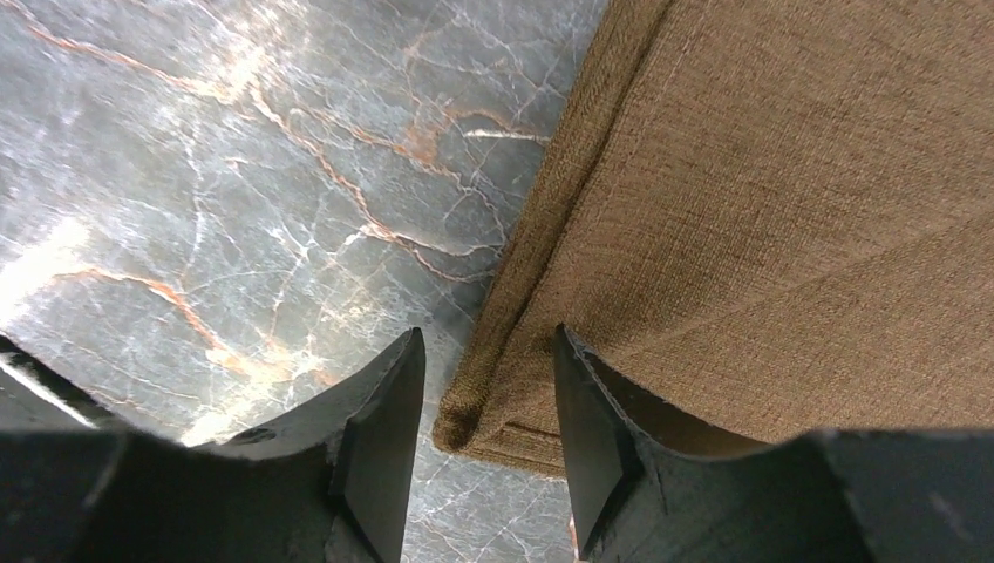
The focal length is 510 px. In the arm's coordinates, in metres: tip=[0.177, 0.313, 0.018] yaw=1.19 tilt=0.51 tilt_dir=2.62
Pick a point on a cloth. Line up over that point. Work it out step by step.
Cloth: at (754, 241)
Spot straight below the gripper: (488, 334)
Error right in the picture ≈ 0.077 m
Error up in the picture ≈ 0.029 m
Picture right, in the arm's axes = (cos(yaw), sin(yaw)) = (cos(1.19), sin(1.19)) = (0.372, 0.928)
Picture up, in the arm's axes = (-sin(yaw), cos(yaw)) = (-0.928, 0.372)
Move = error right × picture right + error up × picture up = 0.077 × (0.372, 0.928) + 0.029 × (-0.928, 0.372) = (0.002, 0.082) m
Target = tip + move = (0.177, 0.313) + (0.002, 0.082) = (0.179, 0.395) m
Distance to move = √(0.002² + 0.082²) = 0.082 m
Lined up before the move (within 0.02 m)? 0.082 ≥ 0.02, so no
